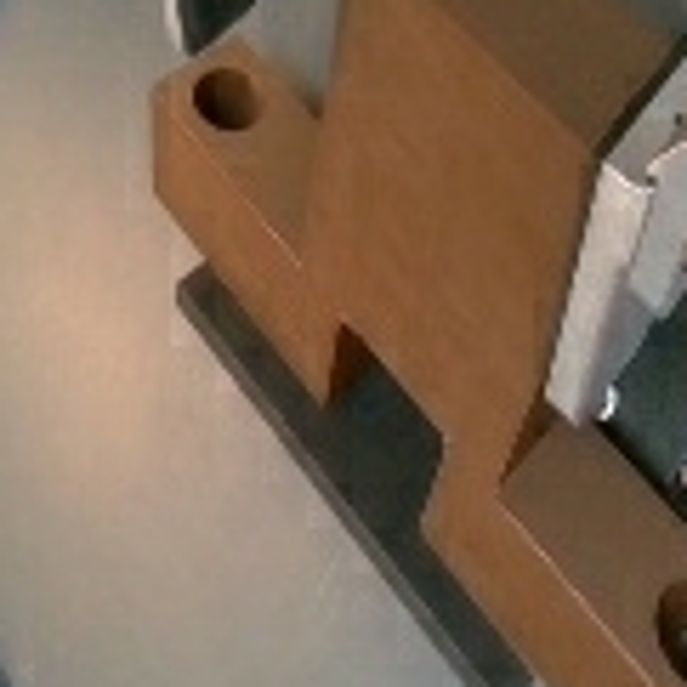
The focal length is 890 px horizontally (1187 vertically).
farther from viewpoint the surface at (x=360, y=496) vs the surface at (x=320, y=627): The surface at (x=320, y=627).
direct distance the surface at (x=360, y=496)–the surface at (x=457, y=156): 82 mm.
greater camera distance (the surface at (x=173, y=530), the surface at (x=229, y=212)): The surface at (x=173, y=530).
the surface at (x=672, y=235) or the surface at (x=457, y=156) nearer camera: The surface at (x=672, y=235).
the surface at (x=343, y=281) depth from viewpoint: 200 mm.
